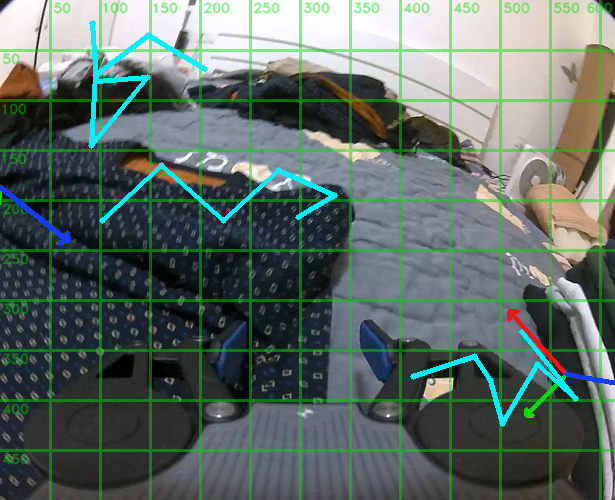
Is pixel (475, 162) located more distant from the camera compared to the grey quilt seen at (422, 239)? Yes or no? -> Yes.
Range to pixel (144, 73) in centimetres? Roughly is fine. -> About 51cm.
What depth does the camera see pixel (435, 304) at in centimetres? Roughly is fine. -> About 26cm.
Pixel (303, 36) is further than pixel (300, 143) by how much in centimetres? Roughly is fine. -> About 68cm.
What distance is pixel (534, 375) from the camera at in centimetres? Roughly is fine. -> About 21cm.
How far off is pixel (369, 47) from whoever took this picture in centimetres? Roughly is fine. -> About 124cm.
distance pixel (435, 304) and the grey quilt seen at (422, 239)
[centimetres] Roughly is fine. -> About 13cm.
